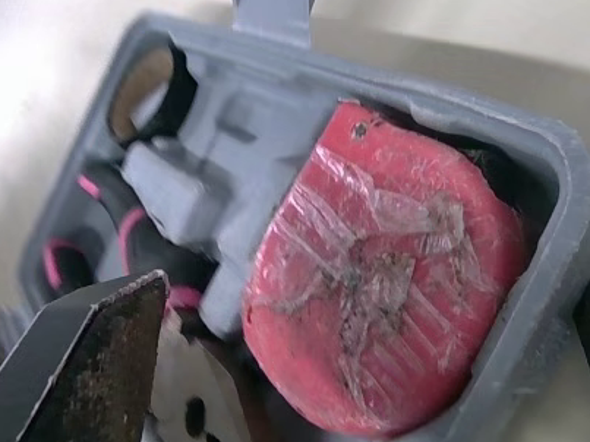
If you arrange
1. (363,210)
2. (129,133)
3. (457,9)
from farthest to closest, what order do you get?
(129,133) > (457,9) > (363,210)

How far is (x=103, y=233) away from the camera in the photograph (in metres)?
0.219

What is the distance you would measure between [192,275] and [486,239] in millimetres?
92

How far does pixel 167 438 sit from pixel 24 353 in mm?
80

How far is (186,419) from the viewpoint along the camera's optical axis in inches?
5.22

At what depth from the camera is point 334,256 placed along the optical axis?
4.45 inches

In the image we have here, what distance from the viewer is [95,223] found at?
8.85 inches

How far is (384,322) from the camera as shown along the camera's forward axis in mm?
98

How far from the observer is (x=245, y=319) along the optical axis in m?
0.127

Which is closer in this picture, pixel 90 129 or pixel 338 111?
pixel 338 111

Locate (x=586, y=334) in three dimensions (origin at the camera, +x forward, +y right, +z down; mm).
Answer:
(92, 48, 19)

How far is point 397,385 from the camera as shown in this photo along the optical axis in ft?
0.303

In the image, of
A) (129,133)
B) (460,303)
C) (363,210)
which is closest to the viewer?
(460,303)

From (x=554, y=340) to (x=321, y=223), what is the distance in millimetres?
50

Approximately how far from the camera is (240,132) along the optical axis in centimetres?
17.9

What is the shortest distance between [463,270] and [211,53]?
0.391 ft

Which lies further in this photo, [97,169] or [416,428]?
[97,169]

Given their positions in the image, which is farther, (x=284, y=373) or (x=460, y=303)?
(x=284, y=373)

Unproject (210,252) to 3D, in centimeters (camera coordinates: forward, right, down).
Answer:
(16.3, -2.4, 0.9)

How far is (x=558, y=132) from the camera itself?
0.286ft

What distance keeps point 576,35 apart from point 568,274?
0.208 ft

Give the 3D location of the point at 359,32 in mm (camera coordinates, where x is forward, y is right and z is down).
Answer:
(168, 19, -54)
